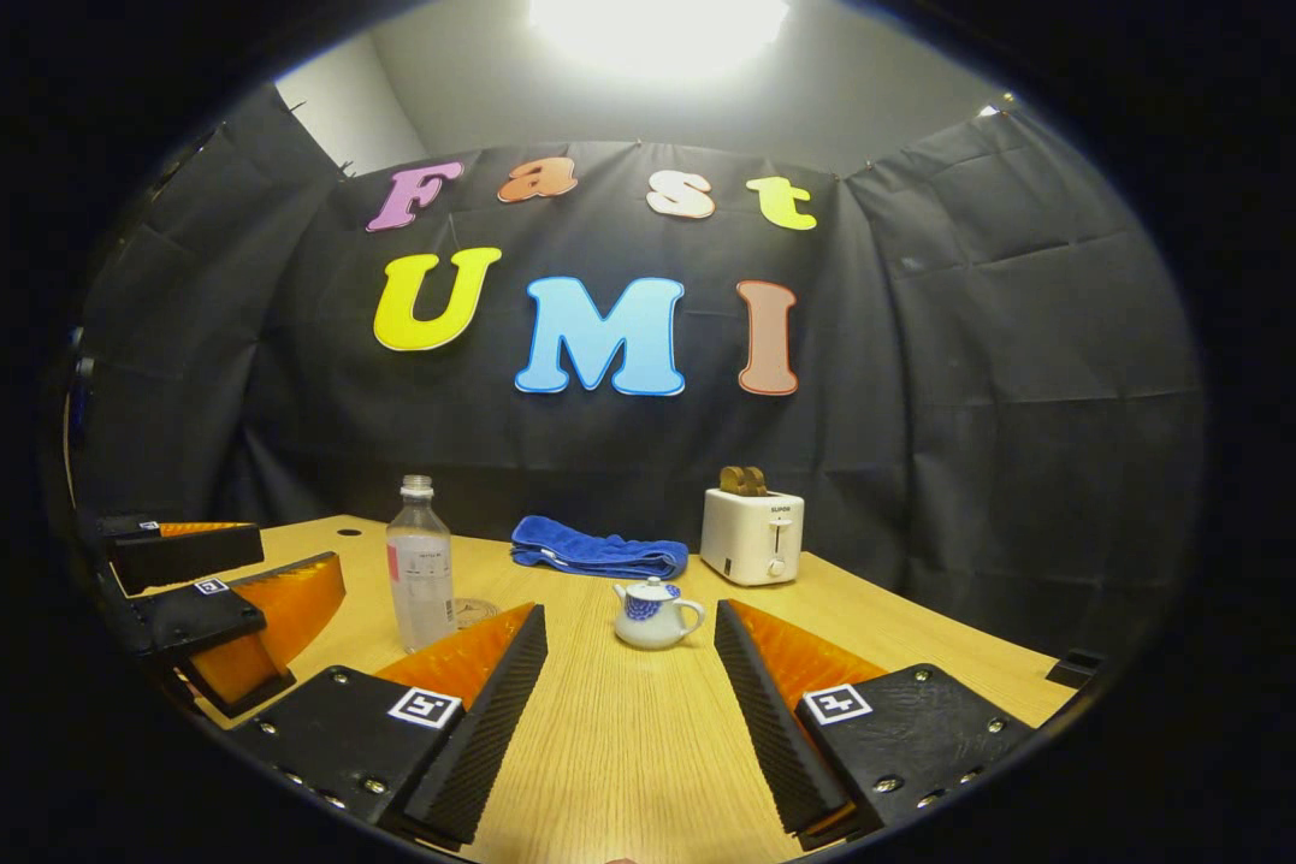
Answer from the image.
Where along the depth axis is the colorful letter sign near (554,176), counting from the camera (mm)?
Maybe 846 millimeters.

